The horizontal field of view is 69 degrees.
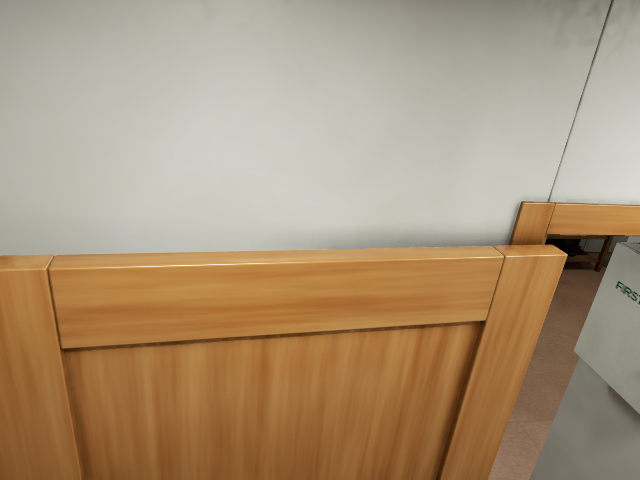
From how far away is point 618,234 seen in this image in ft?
2.601

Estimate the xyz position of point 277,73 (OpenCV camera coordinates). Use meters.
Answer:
(-0.054, -0.212, 0.590)

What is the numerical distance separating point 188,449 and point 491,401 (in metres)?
0.529

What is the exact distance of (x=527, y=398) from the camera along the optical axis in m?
3.404

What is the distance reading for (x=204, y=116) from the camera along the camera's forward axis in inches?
23.50

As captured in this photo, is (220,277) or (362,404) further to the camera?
(362,404)

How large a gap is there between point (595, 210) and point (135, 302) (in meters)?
0.721

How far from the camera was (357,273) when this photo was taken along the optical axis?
64.7 centimetres

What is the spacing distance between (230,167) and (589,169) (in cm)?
56.1

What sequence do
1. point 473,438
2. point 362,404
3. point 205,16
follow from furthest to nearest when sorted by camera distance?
point 473,438 > point 362,404 > point 205,16

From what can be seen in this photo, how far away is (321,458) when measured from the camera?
2.661ft

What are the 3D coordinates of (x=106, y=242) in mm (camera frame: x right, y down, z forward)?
(-297, 3, 645)

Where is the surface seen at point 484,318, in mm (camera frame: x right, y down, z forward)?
(264, 126, 743)

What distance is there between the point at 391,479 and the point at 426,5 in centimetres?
81.1

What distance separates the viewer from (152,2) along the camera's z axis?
0.533 metres

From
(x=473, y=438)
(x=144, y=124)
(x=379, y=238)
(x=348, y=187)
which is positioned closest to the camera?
(x=144, y=124)

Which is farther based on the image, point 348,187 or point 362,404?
point 362,404

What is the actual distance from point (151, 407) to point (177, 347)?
4.41 inches

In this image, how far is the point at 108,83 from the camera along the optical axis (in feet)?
1.839

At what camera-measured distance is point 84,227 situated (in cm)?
63.0

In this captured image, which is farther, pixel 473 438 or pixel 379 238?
pixel 473 438

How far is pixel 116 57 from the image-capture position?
550 mm

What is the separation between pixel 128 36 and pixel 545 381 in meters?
3.879
